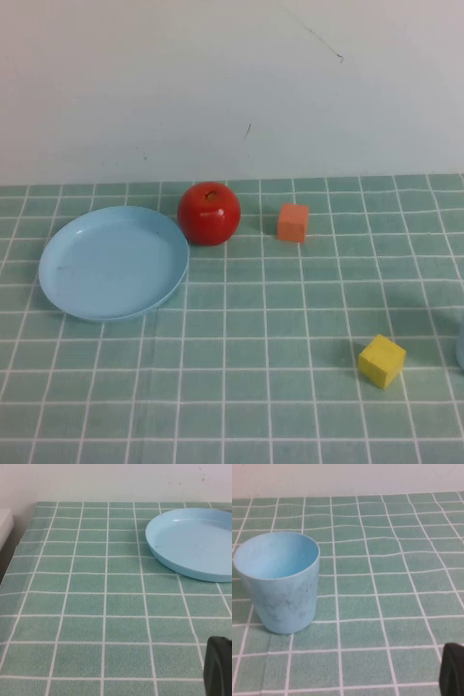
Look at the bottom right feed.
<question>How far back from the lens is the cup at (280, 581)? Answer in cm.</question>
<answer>around 25.6cm</answer>
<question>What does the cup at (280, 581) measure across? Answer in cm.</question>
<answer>around 7.2cm</answer>
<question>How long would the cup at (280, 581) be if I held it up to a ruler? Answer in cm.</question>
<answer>around 10.7cm</answer>
